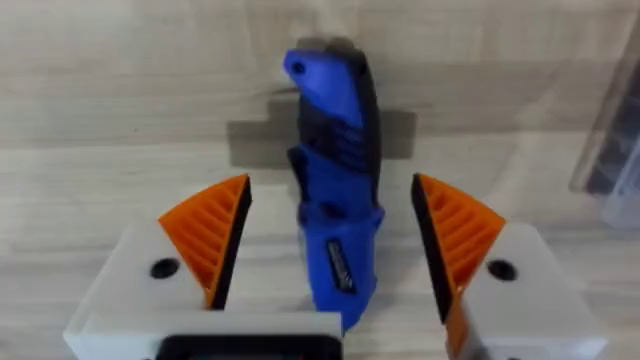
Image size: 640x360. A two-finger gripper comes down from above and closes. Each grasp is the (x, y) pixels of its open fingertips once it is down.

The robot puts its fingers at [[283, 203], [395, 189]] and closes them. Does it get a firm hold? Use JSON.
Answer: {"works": true}

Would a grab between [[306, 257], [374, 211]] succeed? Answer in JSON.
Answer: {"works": false, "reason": "too_narrow"}

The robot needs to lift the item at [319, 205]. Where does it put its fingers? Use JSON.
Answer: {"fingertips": [[282, 203], [397, 192]]}

